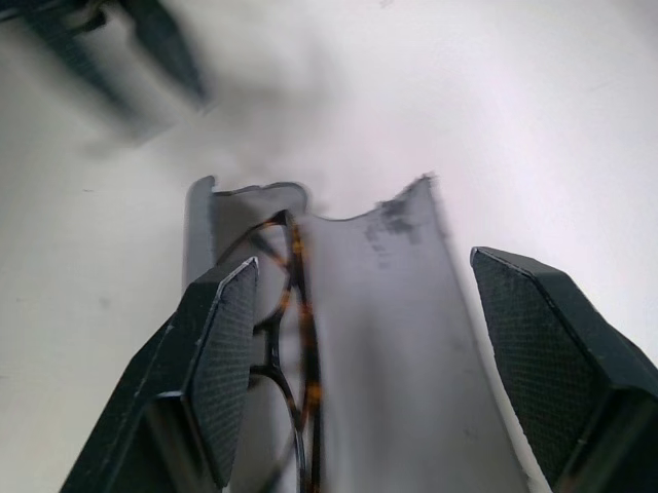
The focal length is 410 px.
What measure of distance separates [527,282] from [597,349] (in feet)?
0.057

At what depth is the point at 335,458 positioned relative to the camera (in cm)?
15.7

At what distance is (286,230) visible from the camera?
21.1 cm

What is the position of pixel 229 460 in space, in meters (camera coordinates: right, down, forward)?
(-0.017, 0.040, 0.074)

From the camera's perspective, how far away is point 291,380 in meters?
0.173

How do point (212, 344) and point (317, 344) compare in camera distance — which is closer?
point (212, 344)

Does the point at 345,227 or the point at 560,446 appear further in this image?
the point at 345,227

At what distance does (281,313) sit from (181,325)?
0.122 metres

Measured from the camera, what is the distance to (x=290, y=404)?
0.168 m

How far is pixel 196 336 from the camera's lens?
6.6 cm

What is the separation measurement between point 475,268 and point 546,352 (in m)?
0.036

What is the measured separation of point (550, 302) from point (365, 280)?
140 millimetres

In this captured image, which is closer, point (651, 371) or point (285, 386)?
point (651, 371)

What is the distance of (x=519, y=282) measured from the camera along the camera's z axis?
0.258 feet

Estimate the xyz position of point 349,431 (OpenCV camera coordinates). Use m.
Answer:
(0.010, 0.075, 0.164)

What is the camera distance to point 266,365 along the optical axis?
0.175 metres

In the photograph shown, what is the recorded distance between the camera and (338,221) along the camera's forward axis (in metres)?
0.225
